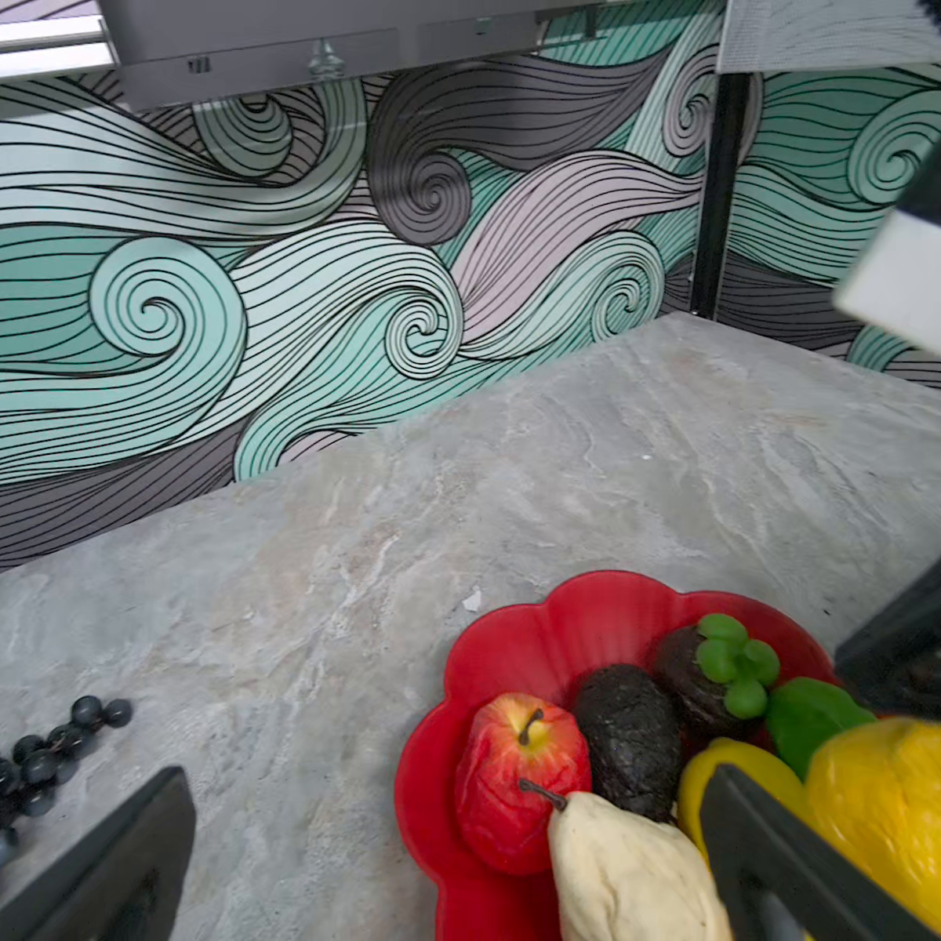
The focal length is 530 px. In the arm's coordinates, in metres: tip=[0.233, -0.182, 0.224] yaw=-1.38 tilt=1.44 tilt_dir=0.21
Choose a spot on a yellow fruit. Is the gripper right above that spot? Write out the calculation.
Yellow fruit: pixel (914, 805)
Going straight down, the gripper lands: below the image
Error right in the image ~ 0.127 m
Error up in the image ~ 0.026 m
Image right, in the arm's axes = (cos(yaw), sin(yaw)) = (cos(-1.38), sin(-1.38)) = (0.190, -0.982)
Image up, in the arm's axes = (-sin(yaw), cos(yaw)) = (0.982, 0.190)
Move = error right * image right + error up * image up = 0.127 * (0.190, -0.982) + 0.026 * (0.982, 0.190) = (0.050, -0.120) m
Goal = tip + move = (0.233, -0.182) + (0.050, -0.120) = (0.283, -0.302) m
Distance to move = sqrt(0.050**2 + (-0.120)**2) = 0.130 m
Lined up (within 0.02 m)? 0.130 >= 0.02, so no
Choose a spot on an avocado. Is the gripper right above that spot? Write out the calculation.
Avocado: pixel (622, 710)
Going straight down, the gripper lands: below the image
Error right in the image ~ 0.075 m
Error up in the image ~ 0.116 m
Image right, in the arm's axes = (cos(yaw), sin(yaw)) = (cos(-1.38), sin(-1.38)) = (0.190, -0.982)
Image up, in the arm's axes = (-sin(yaw), cos(yaw)) = (0.982, 0.190)
Move = error right * image right + error up * image up = 0.075 * (0.190, -0.982) + 0.116 * (0.982, 0.190) = (0.128, -0.052) m
Goal = tip + move = (0.233, -0.182) + (0.128, -0.052) = (0.361, -0.234) m
Distance to move = sqrt(0.128**2 + (-0.052)**2) = 0.138 m
Lined up (within 0.02 m)? 0.138 >= 0.02, so no
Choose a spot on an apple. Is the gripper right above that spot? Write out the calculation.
Apple: pixel (528, 742)
Going straight down, the gripper lands: below the image
Error right in the image ~ 0.023 m
Error up in the image ~ 0.094 m
Image right, in the arm's axes = (cos(yaw), sin(yaw)) = (cos(-1.38), sin(-1.38)) = (0.190, -0.982)
Image up, in the arm's axes = (-sin(yaw), cos(yaw)) = (0.982, 0.190)
Move = error right * image right + error up * image up = 0.023 * (0.190, -0.982) + 0.094 * (0.982, 0.190) = (0.097, -0.005) m
Goal = tip + move = (0.233, -0.182) + (0.097, -0.005) = (0.330, -0.187) m
Distance to move = sqrt(0.097**2 + (-0.005)**2) = 0.097 m
Lined up (within 0.02 m)? 0.097 >= 0.02, so no
